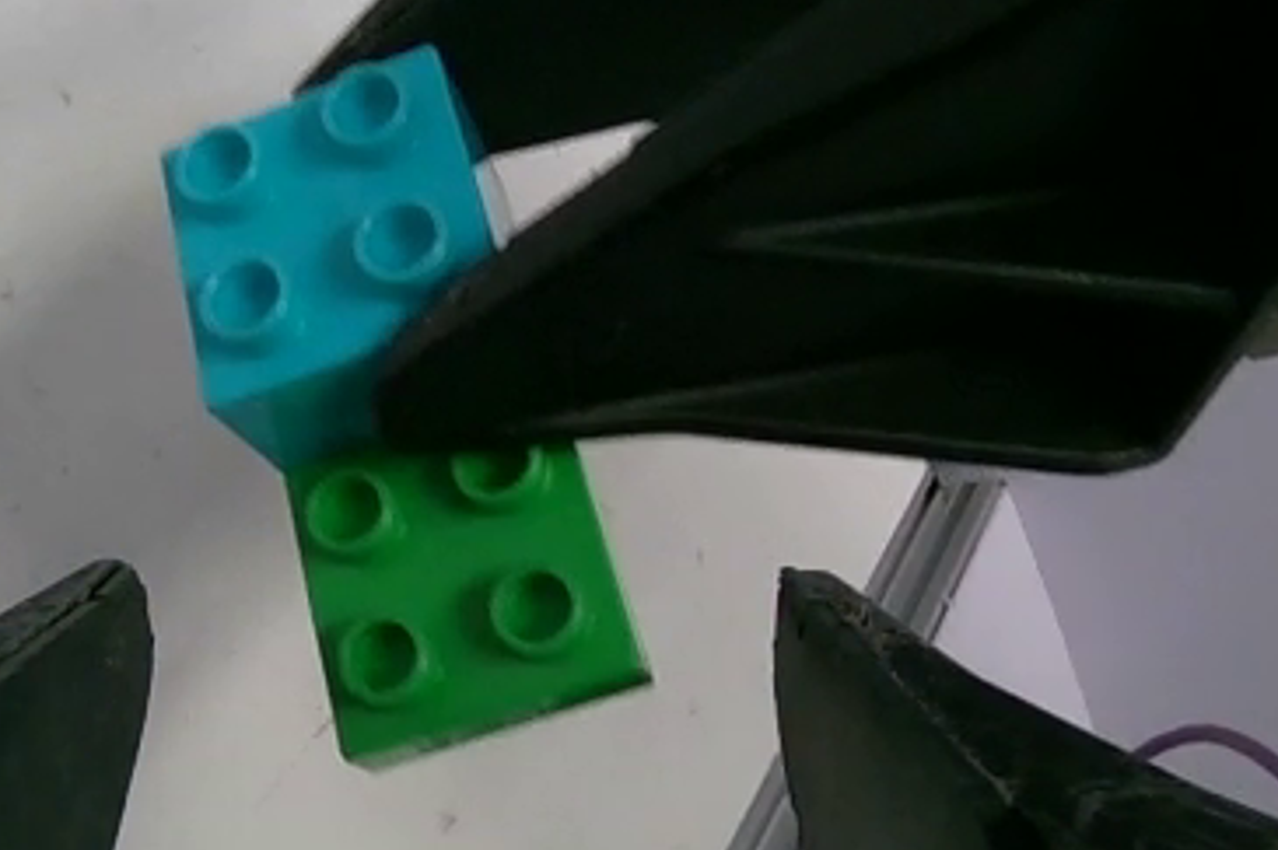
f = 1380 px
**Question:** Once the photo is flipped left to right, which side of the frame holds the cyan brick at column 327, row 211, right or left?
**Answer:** right

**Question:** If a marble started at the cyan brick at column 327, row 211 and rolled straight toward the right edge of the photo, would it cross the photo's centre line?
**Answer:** yes

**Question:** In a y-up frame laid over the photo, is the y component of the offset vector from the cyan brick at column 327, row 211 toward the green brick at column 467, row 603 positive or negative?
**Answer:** negative

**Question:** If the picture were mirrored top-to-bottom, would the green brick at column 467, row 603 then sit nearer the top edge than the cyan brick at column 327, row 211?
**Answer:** yes

